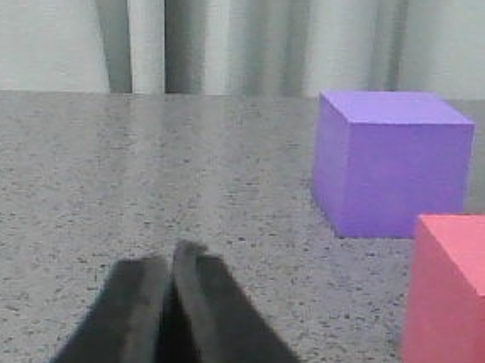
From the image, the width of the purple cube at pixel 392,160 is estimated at 8 cm.
